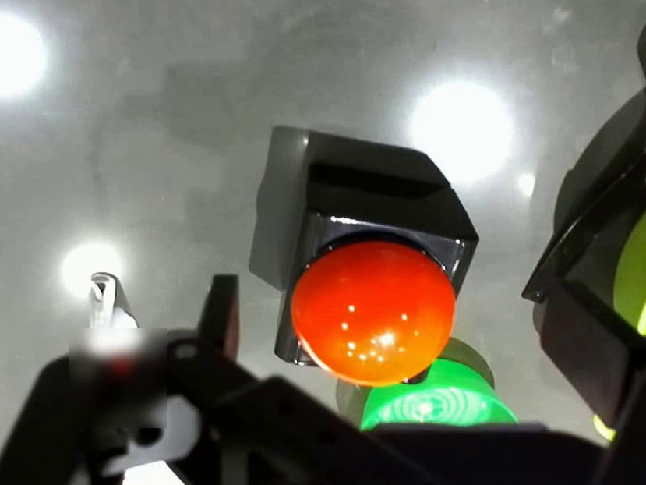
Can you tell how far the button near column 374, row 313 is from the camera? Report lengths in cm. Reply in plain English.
I'd say 29.0cm.

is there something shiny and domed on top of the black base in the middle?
yes, there's a shiny dome on top of it.

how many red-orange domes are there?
just one

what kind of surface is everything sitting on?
a shiny grey surface

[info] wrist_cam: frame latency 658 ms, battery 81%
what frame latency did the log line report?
the log reported a frame latency of 658 ms.

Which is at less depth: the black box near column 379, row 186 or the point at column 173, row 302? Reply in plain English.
Looks like the black box near column 379, row 186.

